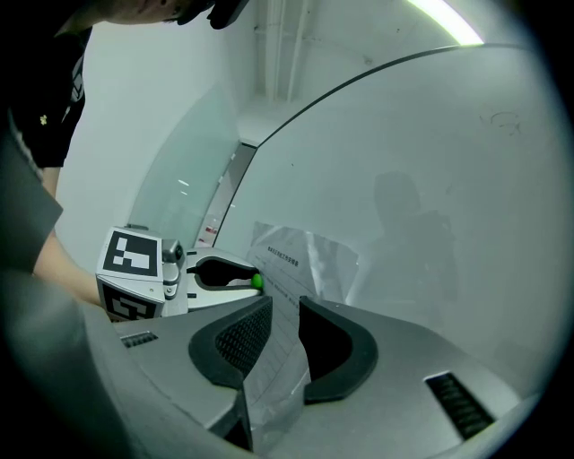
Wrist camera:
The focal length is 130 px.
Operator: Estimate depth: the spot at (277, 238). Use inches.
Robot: Looks like 7.9 inches.
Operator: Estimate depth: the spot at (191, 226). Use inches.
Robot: Looks like 47.7 inches.
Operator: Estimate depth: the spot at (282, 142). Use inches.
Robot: Looks like 14.4 inches.
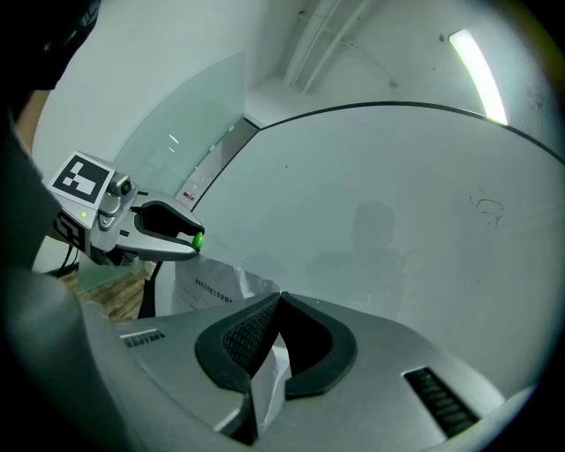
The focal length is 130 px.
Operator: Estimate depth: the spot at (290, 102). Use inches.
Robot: Looks like 59.6 inches.
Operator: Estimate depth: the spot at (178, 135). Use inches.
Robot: Looks like 30.4 inches.
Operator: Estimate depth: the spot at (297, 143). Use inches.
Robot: Looks like 11.4 inches.
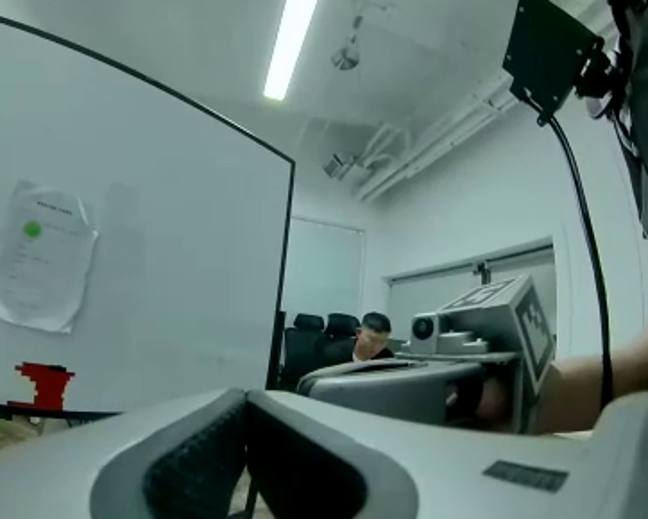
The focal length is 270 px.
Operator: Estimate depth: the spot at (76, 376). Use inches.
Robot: Looks like 14.7 inches.
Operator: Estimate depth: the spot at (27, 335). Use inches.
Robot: Looks like 11.9 inches.
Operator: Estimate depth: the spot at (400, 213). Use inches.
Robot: Looks like 146.1 inches.
